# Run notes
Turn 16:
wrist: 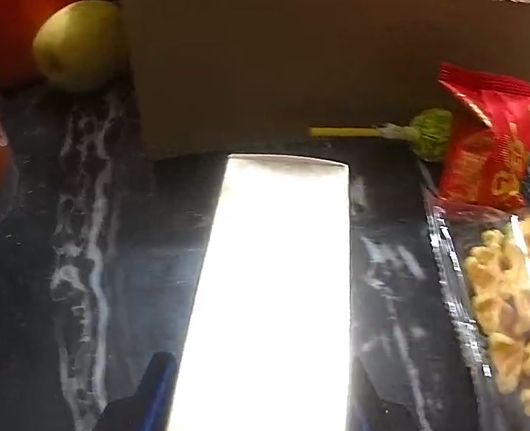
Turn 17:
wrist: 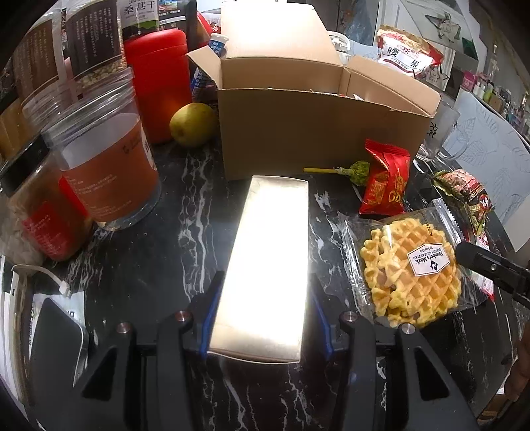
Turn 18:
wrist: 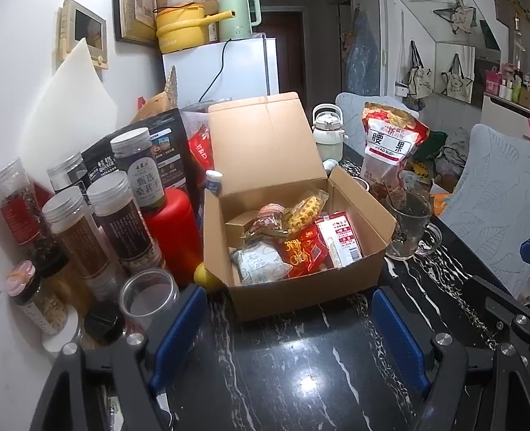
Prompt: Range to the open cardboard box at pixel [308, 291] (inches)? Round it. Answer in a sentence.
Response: As far as I can tell, the open cardboard box at pixel [308, 291] is 13 in from the camera.

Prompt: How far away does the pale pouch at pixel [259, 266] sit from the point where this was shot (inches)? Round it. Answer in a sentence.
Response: The pale pouch at pixel [259, 266] sits 15 in from the camera.

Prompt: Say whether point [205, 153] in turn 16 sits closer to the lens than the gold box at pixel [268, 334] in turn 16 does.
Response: No

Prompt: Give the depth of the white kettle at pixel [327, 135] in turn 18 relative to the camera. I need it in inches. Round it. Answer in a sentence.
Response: The depth of the white kettle at pixel [327, 135] in turn 18 is 28 in.

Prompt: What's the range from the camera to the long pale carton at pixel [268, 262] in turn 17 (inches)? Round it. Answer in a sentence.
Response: The range from the camera to the long pale carton at pixel [268, 262] in turn 17 is 3 in.

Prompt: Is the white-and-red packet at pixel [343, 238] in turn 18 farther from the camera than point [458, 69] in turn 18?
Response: No

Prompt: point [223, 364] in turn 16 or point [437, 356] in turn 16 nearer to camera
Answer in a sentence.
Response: Point [223, 364] in turn 16 and point [437, 356] in turn 16 differ in depth, and the closer of them is point [223, 364] in turn 16.

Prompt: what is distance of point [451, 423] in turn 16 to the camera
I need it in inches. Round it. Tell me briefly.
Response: Point [451, 423] in turn 16 sits 4 in from the camera.

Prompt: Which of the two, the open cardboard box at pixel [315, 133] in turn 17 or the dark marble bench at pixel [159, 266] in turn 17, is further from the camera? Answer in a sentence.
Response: Of the pair the open cardboard box at pixel [315, 133] in turn 17 and the dark marble bench at pixel [159, 266] in turn 17, the one farther out is the open cardboard box.

